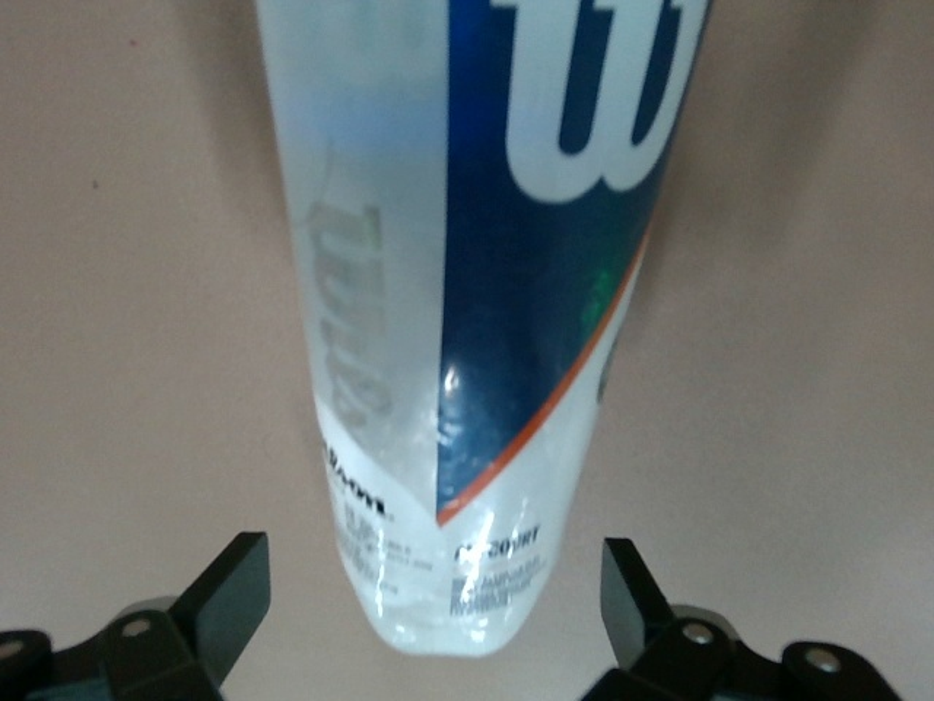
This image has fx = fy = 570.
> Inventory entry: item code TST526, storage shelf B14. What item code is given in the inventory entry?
TST526
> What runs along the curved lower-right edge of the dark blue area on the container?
An orange-red stripe runs along the curved edge of the dark blue area.
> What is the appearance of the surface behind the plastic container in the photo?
The surface is plain and beige.
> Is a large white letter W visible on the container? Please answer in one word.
Yes
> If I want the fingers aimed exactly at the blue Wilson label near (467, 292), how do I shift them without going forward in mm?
right: 10 and up: 79
